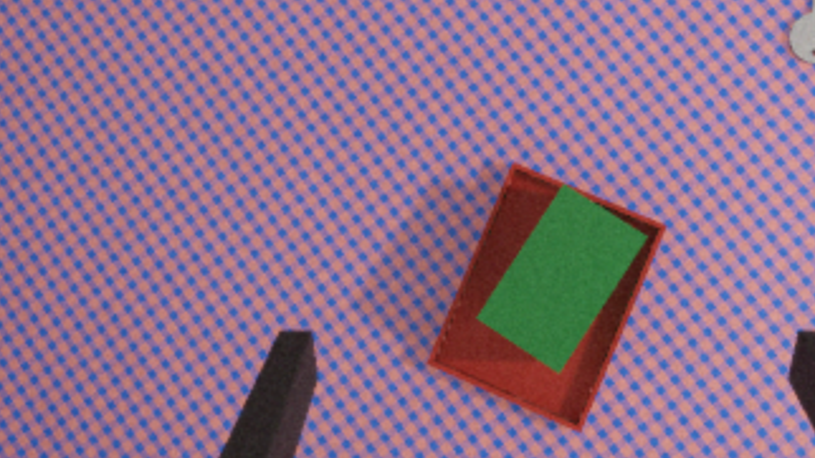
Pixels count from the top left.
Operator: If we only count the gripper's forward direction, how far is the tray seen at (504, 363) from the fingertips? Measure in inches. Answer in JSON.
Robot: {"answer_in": 9.2}
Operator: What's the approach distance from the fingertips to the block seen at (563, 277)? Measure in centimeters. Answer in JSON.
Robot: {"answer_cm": 21.2}
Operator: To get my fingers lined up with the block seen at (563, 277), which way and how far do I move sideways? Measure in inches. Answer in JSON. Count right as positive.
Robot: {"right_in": 0.9}
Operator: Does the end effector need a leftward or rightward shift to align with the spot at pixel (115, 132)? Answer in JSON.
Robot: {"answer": "left"}
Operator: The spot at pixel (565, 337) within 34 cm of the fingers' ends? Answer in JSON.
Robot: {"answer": true}
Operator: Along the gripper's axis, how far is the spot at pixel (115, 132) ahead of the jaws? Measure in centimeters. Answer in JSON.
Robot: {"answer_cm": 31.9}
